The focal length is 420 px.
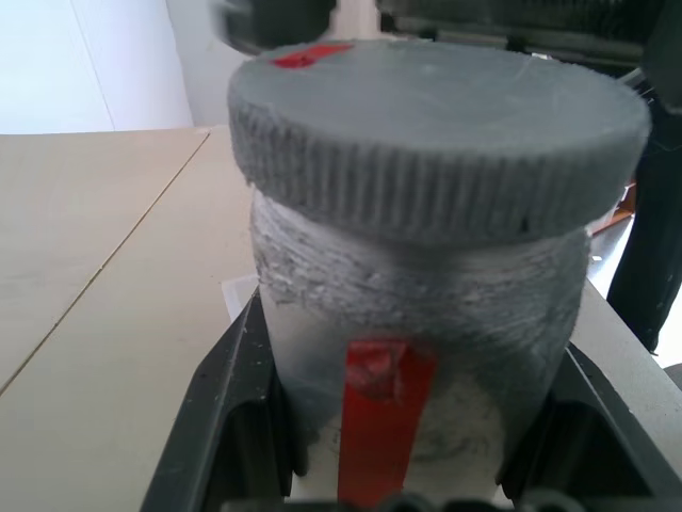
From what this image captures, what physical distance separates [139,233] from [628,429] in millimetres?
411

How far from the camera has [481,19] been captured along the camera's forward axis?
8.2 centimetres

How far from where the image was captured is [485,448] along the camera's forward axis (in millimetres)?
61

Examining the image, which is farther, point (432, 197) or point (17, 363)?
point (17, 363)

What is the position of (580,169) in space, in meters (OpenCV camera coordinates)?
(0.028, -0.010, 0.048)

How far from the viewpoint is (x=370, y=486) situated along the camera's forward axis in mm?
64

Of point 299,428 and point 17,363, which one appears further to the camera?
point 17,363

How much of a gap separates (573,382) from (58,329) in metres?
0.33

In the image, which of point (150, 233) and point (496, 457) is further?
point (150, 233)

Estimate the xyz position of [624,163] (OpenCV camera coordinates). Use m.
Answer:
(0.035, -0.012, 0.051)

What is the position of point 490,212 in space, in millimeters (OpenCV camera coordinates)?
(18, -5, 49)

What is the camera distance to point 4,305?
31.2 centimetres

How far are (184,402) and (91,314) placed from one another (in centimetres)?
29.0

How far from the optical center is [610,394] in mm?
63

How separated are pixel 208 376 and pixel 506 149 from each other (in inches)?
2.01

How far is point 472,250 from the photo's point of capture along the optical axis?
5.3cm

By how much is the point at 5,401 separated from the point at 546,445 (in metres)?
0.29

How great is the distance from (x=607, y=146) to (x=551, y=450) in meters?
0.04

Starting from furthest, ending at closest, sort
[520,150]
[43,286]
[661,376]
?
[43,286]
[661,376]
[520,150]

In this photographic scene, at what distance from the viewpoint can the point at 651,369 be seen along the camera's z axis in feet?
0.79

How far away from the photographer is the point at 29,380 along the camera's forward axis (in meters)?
0.25

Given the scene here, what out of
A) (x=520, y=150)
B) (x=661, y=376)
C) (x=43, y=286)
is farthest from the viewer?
(x=43, y=286)

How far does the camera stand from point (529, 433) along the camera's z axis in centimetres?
6.4
